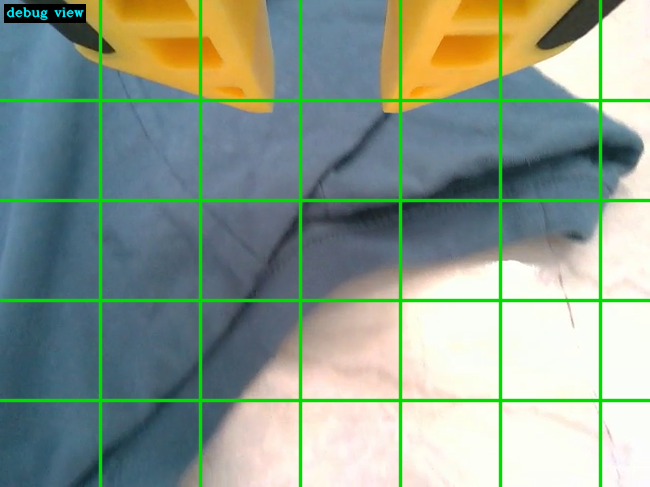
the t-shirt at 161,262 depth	13 cm.
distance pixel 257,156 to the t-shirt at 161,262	5 cm.
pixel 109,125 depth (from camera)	15 cm.
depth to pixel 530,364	12 cm.
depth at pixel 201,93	8 cm.
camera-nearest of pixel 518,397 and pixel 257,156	Pixel 518,397.
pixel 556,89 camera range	14 cm.
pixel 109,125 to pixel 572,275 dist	17 cm.
